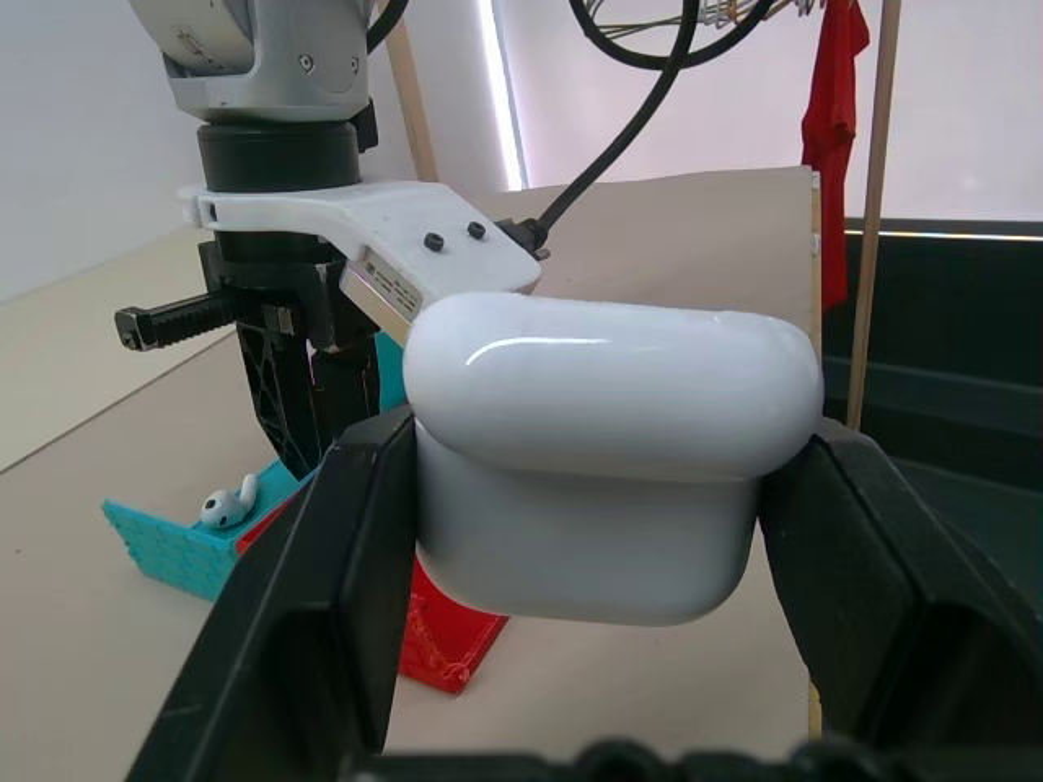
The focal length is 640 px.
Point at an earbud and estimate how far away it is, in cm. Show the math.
Pixel: (225, 509)
Edges: (201, 522), (257, 491)
Size in the image = √((257 − 201)² + (522 − 491)²) = 64 px
True size ≈ 2.3 cm
Depth = focal length × true size / size in the image = 640 × 2.3 / 64 = 23.0 cm
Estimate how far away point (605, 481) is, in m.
0.085
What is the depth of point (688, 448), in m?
0.074
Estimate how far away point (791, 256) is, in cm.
41.4
